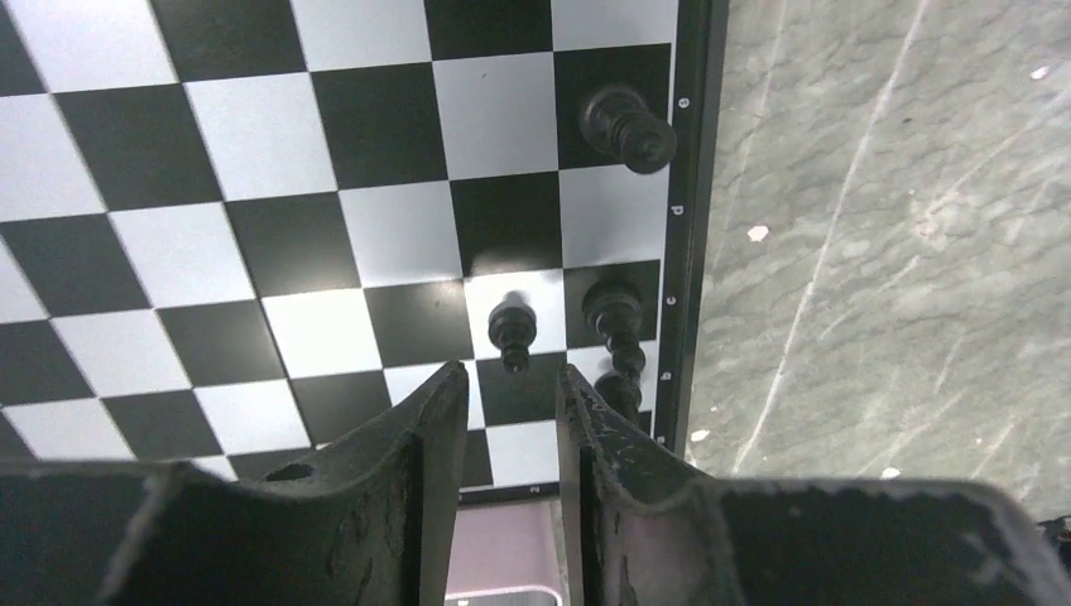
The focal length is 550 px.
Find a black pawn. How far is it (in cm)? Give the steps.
Location: (510, 333)
Endpoints: (512, 303), (512, 373)
Size in the image = 373 - 303 = 70 px
Actual size ≈ 2.4 cm
Distance from the camera = focal length × actual size / size in the image = 550 × 2.4 / 70 = 18.9 cm
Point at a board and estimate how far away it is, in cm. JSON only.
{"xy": [302, 171], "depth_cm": 15.1}
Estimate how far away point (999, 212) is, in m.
0.196
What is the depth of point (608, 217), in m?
0.166
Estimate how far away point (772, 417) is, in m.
0.237
